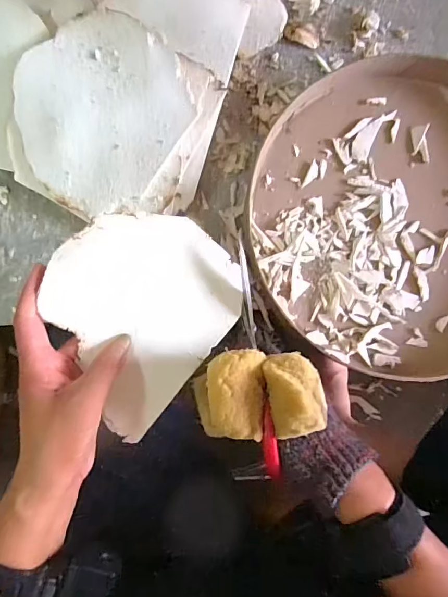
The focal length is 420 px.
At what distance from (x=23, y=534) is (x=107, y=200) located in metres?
0.285

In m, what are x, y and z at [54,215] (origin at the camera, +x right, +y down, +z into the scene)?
(-0.174, -0.085, 0.430)

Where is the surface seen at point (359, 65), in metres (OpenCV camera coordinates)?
(0.137, -0.235, 0.423)

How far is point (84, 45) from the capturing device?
377mm

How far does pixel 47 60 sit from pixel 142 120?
9.9cm

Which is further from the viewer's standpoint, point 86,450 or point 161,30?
point 161,30

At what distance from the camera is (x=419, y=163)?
429 millimetres

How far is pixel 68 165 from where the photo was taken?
40.2cm

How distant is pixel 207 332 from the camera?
332 mm

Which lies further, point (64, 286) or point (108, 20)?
point (108, 20)

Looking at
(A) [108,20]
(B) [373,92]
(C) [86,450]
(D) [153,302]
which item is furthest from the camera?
(B) [373,92]

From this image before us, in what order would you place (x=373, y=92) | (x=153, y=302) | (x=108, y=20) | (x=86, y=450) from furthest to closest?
(x=373, y=92), (x=108, y=20), (x=153, y=302), (x=86, y=450)

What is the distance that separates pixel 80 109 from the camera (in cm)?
38.6

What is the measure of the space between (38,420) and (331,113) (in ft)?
1.267

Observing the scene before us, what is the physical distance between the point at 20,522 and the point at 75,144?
0.316 meters

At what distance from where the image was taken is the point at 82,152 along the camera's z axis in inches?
15.64

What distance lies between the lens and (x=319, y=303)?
1.368 feet

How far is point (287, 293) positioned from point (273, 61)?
0.253 metres

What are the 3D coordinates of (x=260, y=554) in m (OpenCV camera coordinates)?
(0.028, 0.196, 0.320)

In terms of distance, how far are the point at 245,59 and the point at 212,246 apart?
232 mm

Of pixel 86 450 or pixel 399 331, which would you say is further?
pixel 399 331

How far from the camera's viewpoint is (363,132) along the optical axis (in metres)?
0.426

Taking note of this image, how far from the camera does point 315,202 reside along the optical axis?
42.2 centimetres
